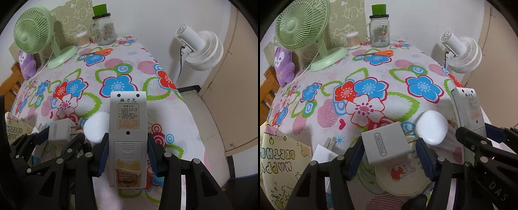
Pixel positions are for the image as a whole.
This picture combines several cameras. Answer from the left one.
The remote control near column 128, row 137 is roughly 4.3 cm across.
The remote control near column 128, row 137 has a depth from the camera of 10.6 cm.
